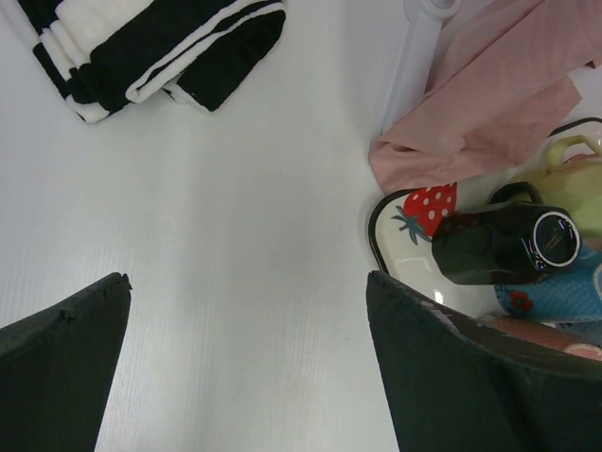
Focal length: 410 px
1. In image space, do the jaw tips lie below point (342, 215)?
Yes.
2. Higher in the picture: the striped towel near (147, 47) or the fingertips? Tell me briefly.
In the picture, the striped towel near (147, 47) appears higher than the fingertips.
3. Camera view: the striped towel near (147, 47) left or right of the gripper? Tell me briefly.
left
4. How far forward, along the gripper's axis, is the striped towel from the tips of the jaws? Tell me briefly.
Something like 10.6 inches.
